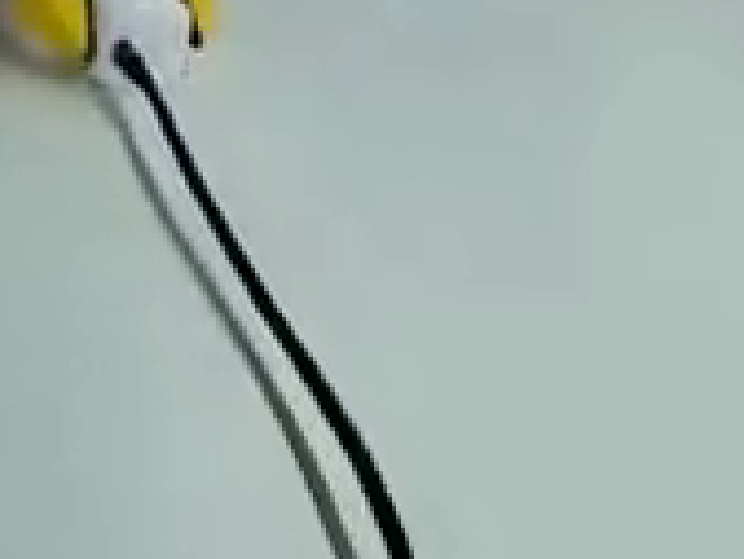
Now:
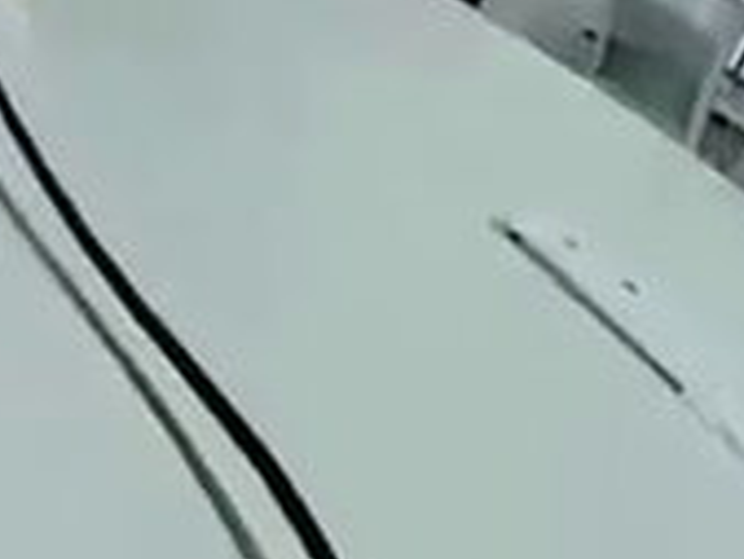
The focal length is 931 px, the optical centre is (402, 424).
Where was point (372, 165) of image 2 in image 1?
[720, 187]
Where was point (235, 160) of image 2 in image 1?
[597, 186]
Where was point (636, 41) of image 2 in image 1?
out of view
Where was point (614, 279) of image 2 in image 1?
out of view
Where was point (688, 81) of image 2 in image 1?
out of view
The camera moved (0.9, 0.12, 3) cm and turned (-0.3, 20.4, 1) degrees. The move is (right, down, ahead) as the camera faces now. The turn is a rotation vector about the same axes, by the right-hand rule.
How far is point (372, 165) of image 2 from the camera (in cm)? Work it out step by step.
Match in image 1: (720, 187)
Lens distortion: too large to triangulate
Estimated depth ≈ 40.9 cm
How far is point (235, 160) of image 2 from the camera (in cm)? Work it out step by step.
Match in image 1: (597, 186)
Lens distortion: too large to triangulate
Estimated depth ≈ 34.0 cm
